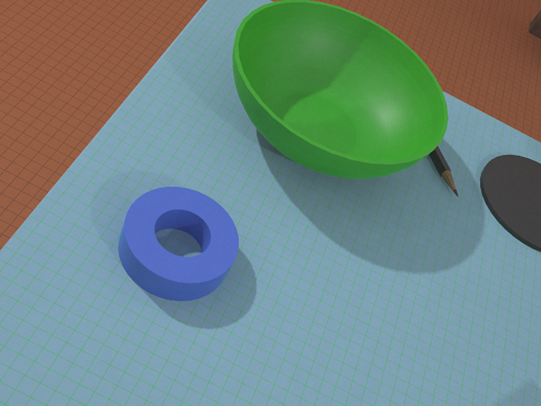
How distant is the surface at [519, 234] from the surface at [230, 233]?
About 0.228 metres, straight-line.
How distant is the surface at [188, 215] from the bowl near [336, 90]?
About 0.188 metres, straight-line.
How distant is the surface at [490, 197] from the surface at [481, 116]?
About 0.096 metres, straight-line.
